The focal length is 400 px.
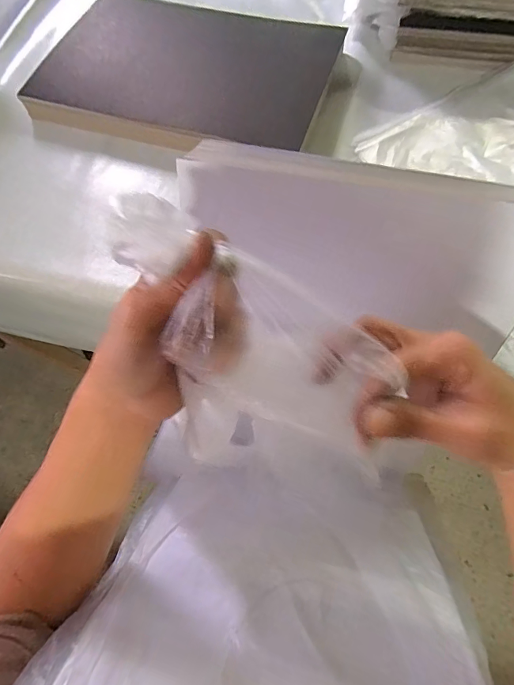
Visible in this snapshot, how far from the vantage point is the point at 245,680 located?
0.249m

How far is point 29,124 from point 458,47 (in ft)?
1.938

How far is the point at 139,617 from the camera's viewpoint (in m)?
0.268

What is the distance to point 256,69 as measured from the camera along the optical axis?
509 mm

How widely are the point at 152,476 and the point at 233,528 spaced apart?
0.327 ft

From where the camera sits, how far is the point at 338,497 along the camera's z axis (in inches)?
15.80

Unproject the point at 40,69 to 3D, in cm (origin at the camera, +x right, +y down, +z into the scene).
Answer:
(-29.1, -36.6, 52.7)

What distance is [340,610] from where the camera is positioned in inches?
11.97

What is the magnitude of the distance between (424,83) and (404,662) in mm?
679

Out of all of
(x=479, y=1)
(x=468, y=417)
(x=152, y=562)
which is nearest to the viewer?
(x=468, y=417)

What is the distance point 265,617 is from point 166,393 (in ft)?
0.615

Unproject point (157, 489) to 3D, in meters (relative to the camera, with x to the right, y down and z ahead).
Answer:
(-0.098, 0.144, 0.400)

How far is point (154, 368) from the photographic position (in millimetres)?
206

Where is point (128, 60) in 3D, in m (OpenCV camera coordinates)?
(-0.171, -0.377, 0.525)

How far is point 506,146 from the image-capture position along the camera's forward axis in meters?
0.481

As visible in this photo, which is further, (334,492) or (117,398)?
(334,492)

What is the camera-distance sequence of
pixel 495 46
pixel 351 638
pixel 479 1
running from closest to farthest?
pixel 351 638 → pixel 479 1 → pixel 495 46

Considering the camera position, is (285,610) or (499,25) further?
(499,25)

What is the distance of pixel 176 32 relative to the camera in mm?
533

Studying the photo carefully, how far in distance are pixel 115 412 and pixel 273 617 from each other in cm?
19.1

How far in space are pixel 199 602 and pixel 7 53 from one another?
0.745 meters

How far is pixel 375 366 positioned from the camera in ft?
0.652

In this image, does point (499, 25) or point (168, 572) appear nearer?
point (168, 572)
